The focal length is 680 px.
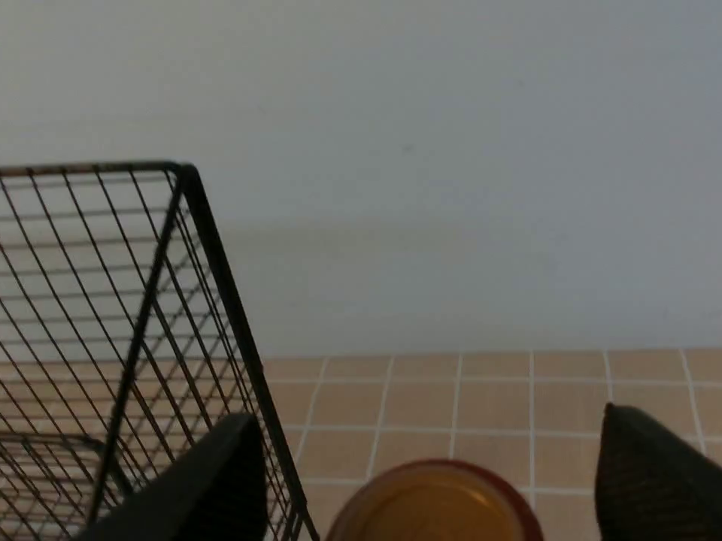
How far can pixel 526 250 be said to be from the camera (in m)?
0.446

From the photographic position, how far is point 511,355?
50.4 centimetres

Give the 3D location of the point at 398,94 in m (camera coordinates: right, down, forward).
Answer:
(0.021, -0.098, 0.378)

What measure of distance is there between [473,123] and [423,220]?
77 millimetres

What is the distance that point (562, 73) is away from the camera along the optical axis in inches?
14.19

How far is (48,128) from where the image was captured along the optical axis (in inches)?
16.66

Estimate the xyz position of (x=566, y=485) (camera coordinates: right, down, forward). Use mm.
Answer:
(27, 29, 90)

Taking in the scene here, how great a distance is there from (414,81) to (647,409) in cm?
26.1

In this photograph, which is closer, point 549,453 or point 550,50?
point 549,453

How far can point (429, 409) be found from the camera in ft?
1.545

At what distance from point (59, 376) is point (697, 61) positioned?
19.35 inches

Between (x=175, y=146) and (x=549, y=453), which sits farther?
(x=175, y=146)

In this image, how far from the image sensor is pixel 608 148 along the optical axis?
390 mm

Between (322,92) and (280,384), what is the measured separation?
0.235m

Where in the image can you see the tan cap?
(435,503)

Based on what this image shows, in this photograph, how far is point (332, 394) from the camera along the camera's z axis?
0.498 metres

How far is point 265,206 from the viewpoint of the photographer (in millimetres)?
443
